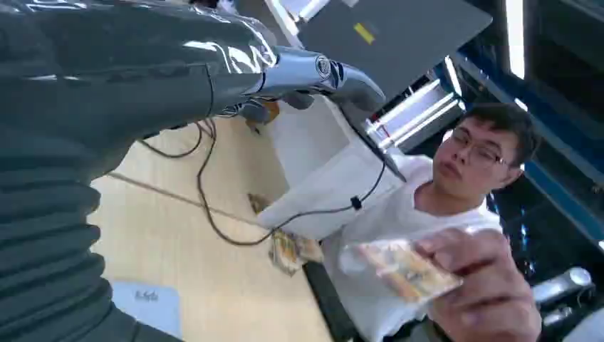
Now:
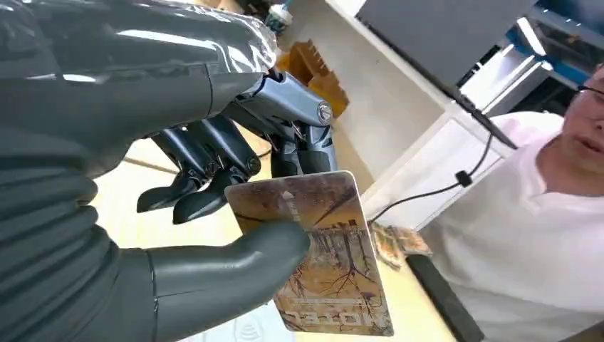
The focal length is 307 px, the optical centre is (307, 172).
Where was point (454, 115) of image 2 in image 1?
[356, 148]
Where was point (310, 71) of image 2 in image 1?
hidden
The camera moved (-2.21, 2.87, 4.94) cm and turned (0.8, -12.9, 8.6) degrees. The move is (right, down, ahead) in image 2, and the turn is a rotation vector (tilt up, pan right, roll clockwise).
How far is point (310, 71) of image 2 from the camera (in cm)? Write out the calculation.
Match in image 1: hidden, so can't triangulate
Estimated depth ≈ 81.9 cm
